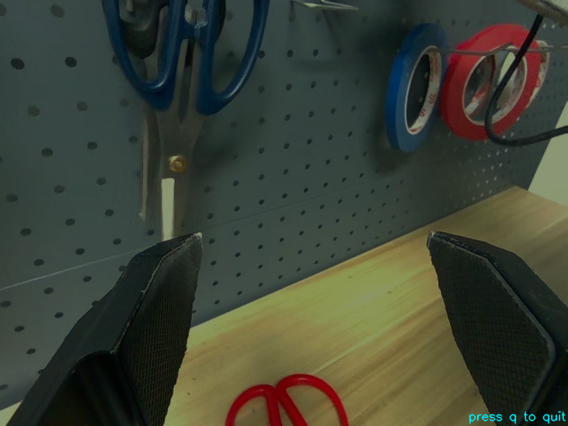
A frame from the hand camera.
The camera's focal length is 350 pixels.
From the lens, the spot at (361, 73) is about 12.5 in away.
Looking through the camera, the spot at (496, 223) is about 19.4 in away.
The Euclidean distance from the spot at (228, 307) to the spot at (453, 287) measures 12.4 in.
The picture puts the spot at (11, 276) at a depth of 9.4 in.
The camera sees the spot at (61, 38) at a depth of 7.5 in.
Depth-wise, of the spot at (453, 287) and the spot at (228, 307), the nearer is the spot at (453, 287).
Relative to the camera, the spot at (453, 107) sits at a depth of 14.5 in.
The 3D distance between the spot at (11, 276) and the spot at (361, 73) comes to 12.6 in.
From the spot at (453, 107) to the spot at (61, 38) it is 13.9 in.
